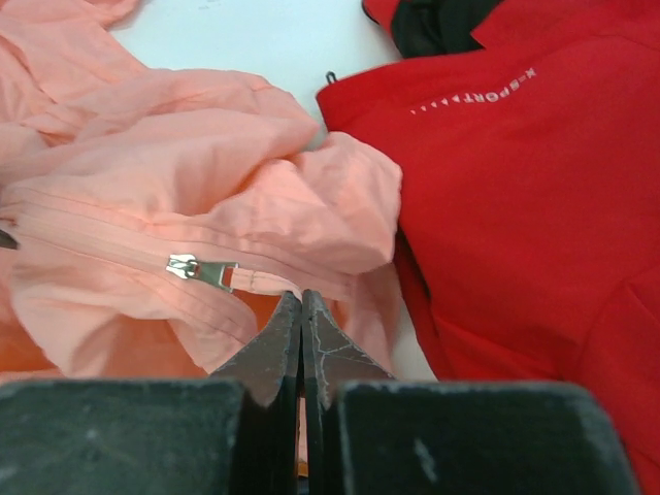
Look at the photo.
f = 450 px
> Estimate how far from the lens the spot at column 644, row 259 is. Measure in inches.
Roughly 9.7 inches.
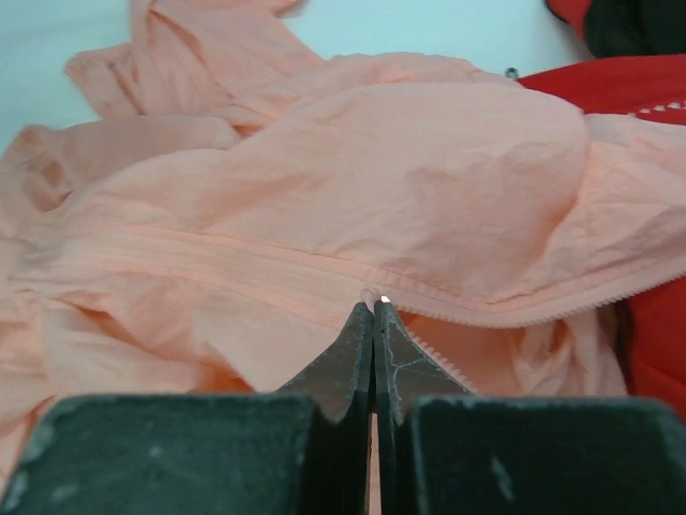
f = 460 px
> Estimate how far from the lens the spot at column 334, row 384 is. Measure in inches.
Roughly 3.2 inches.
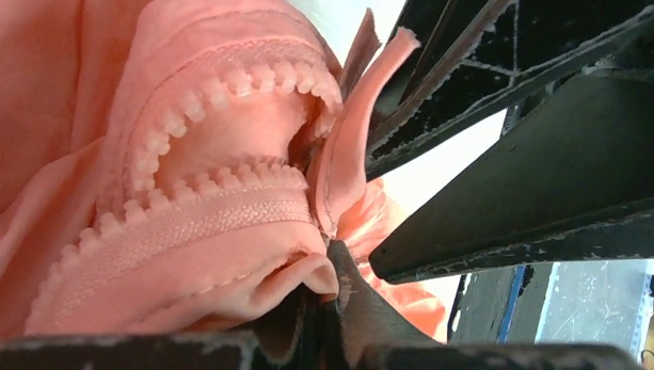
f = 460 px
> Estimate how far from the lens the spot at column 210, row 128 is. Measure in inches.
Roughly 2.6 inches.
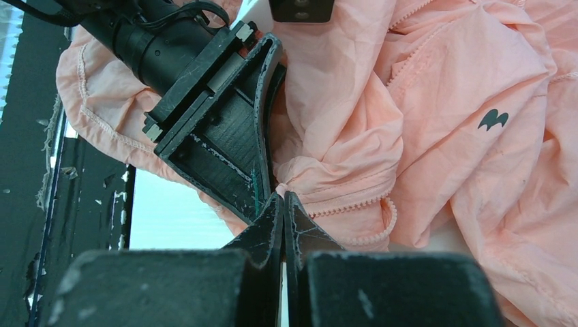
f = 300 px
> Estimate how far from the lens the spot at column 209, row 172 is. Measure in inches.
Roughly 7.3 inches.
